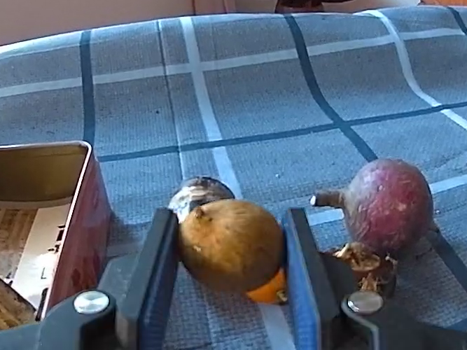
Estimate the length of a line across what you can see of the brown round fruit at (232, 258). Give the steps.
True size ≈ 2.4 cm
Opposite edges: (232, 199), (232, 291)
Apparent size = 291 - 199 = 92 px
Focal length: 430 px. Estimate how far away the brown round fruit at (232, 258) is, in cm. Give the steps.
Depth = focal length × true size / apparent size = 430 × 2.4 / 92 = 11.2 cm
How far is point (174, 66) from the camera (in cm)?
40.5
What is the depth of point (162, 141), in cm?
34.3
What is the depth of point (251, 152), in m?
0.32
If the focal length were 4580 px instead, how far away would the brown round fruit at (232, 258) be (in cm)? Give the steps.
Depth = focal length × true size / apparent size = 4580 × 2.4 / 92 = 119.5 cm
